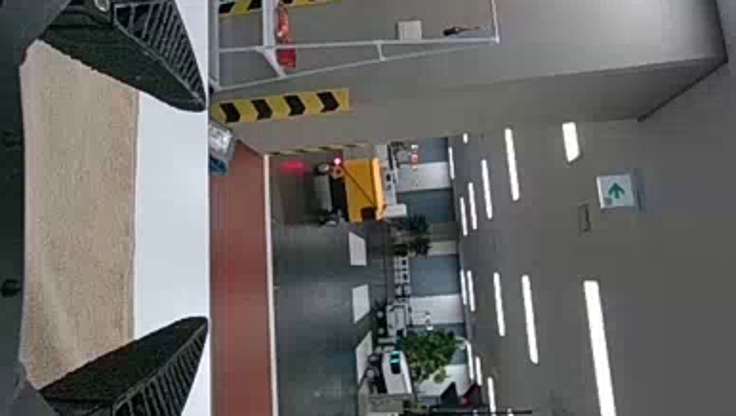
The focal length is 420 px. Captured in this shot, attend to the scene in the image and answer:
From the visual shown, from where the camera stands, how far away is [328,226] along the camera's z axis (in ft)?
17.296

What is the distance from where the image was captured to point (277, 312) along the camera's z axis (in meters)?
3.266

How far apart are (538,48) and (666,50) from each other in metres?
0.619

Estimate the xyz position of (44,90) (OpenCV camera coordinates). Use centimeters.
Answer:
(-27.0, -9.8, 34.5)

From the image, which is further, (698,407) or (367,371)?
(367,371)

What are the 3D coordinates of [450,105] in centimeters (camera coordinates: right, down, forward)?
(48.1, -59.1, 240.1)

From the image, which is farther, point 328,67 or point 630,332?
point 630,332

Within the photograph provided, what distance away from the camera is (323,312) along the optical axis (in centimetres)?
469.6

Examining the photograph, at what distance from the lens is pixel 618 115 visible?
271.1cm

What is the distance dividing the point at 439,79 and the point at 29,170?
6.838 ft

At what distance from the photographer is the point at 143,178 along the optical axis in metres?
0.477

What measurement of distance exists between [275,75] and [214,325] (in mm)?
1414

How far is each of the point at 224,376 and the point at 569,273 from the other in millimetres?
3672

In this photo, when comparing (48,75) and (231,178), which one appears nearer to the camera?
(48,75)

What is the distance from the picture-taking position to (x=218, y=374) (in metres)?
2.277

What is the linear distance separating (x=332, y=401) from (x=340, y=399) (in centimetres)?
40.6

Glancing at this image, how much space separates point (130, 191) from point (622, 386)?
160.12 inches

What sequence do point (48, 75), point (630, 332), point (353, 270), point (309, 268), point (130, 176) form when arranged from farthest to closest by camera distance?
point (353, 270)
point (309, 268)
point (630, 332)
point (130, 176)
point (48, 75)

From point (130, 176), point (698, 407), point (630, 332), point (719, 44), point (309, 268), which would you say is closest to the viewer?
point (130, 176)

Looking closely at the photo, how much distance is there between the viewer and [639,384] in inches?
122.09

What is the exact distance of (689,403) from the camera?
8.277 feet

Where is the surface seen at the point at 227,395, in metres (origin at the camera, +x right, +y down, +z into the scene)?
(-0.804, 1.079, 2.359)

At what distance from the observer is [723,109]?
206.5 cm
